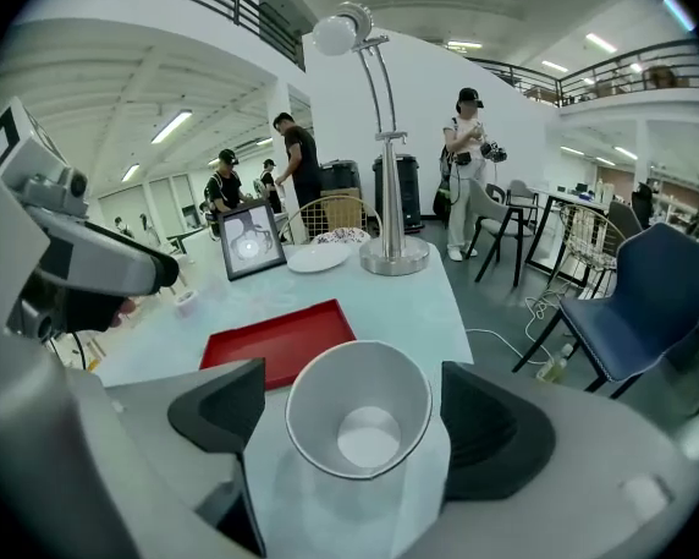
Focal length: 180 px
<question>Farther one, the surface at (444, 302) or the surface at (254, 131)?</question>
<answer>surface at (254, 131)</answer>
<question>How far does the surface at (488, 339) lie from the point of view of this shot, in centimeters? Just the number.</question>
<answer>88.6</answer>
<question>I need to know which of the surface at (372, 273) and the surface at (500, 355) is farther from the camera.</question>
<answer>surface at (500, 355)</answer>
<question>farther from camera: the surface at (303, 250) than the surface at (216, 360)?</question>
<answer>yes</answer>
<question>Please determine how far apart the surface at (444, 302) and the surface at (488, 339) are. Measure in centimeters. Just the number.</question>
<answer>96.3</answer>
